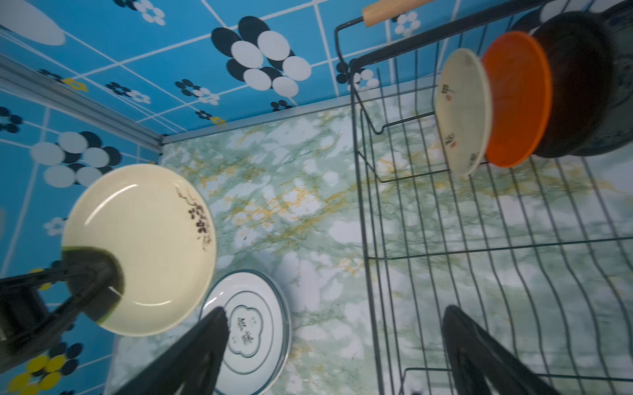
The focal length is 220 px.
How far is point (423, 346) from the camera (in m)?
0.310
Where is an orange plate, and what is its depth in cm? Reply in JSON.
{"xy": [515, 59], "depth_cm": 25.5}
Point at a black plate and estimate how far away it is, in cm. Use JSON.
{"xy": [572, 37], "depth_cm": 23.5}
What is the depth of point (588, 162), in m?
0.307
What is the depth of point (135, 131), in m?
0.601
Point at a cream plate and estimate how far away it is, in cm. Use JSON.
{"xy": [139, 216], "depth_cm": 22.7}
